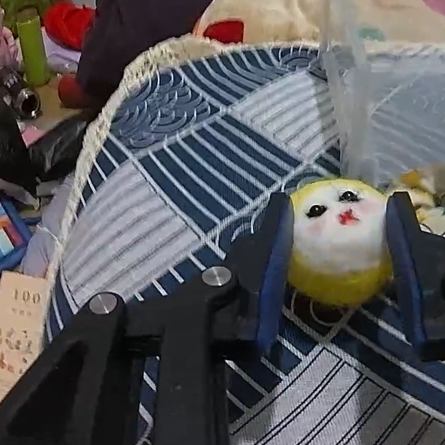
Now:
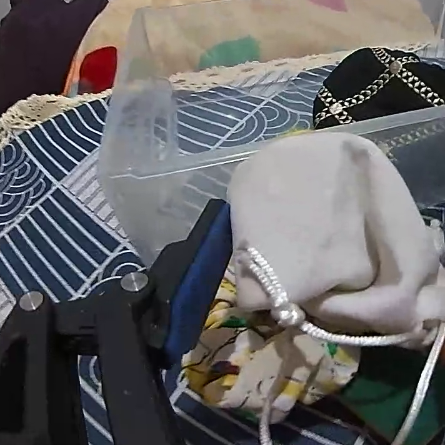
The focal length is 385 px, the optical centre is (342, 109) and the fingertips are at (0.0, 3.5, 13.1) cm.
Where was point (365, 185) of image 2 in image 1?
out of view
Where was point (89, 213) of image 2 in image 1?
[265, 135]
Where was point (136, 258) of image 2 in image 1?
[321, 176]
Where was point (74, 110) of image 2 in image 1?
[238, 52]
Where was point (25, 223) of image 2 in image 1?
[189, 138]
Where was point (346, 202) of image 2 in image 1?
out of view
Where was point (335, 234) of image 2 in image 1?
out of view
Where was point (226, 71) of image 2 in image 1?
[380, 44]
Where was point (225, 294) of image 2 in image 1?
[424, 198]
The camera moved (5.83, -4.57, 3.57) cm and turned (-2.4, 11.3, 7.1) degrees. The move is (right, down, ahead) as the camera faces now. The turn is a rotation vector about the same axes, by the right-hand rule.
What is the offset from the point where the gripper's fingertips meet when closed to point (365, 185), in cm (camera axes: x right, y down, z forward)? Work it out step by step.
Match in image 1: out of view, so can't triangulate
Estimated depth ≈ 11.4 cm
Right of the camera = (x − centre x) × depth / focal length = (365 − 342) × 11.4 / 385 = 0.7 cm
Down from the camera = (y − centre y) × depth / focal length = (185 − 109) × 11.4 / 385 = 2.3 cm
Offset = (right, down, depth) − fingertips = (0.7, 2.3, 11.4) − (0.0, 3.5, 13.1) = (0.7, -1.2, -1.7) cm
Between the fingers? maybe
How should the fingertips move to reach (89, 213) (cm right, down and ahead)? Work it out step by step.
Match in image 1: (265, 135)
Lens distortion: too large to triangulate
Estimated depth ≈ 18.3 cm
Right of the camera ≈ -14.7 cm
Down from the camera ≈ 6.1 cm
Offset = (right, down, depth) − fingertips = (-14.7, 6.1, 18.3) − (0.0, 3.5, 13.1) = (-14.7, 2.6, 5.2) cm
Between the fingers? no
